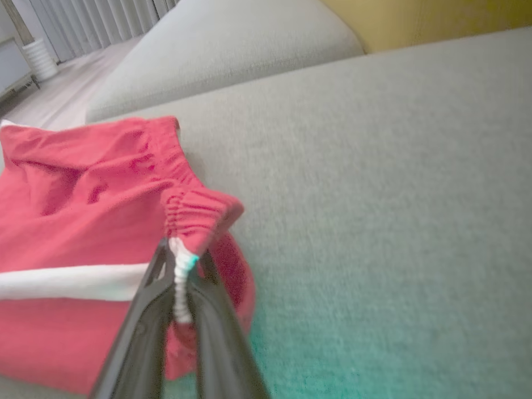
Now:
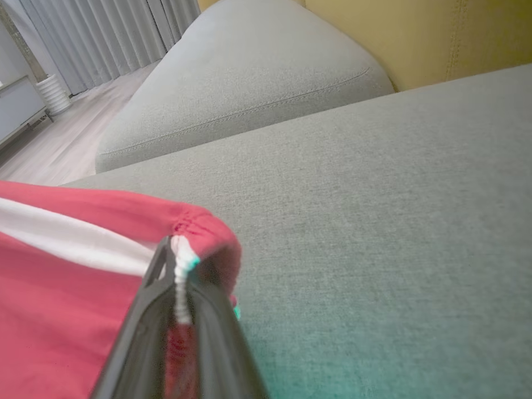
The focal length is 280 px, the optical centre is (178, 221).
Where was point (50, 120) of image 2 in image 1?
[36, 87]
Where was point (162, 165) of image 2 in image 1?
[150, 110]
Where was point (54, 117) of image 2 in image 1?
[41, 84]
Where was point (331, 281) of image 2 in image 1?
[275, 172]
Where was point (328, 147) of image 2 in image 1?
[291, 90]
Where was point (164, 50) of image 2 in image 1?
[157, 19]
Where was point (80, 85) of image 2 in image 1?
[68, 52]
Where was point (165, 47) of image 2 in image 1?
[158, 17]
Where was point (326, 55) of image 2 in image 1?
[308, 26]
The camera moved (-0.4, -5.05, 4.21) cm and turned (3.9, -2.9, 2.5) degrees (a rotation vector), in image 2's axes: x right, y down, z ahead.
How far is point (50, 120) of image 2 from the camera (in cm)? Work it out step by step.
Same point in image 1: (36, 87)
Lens distortion: small
With the camera's turn undone = (36, 87) rotated by (-3.9, 2.9, -2.5) degrees = (52, 118)
Shift in x = 52 - 50 = 2 px, too small to triangulate
Depth by eye ≈ 308.6 cm
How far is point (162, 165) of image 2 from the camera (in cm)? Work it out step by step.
Same point in image 1: (150, 110)
Lens distortion: small
With the camera's turn undone = (150, 110) rotated by (-3.9, 2.9, -2.5) degrees = (160, 133)
Shift in y = 133 - 165 = -32 px
Pixels from centre = 133 - 221 = -88 px
Depth = (focal length * move down - pixels from centre * move ahead) / shift = (280 * (-5.05) - (-88) * 4.21) / (-32) = (-1414 - (-370.48)) / (-32) = -1043.52 / (-32) = 32.6 cm
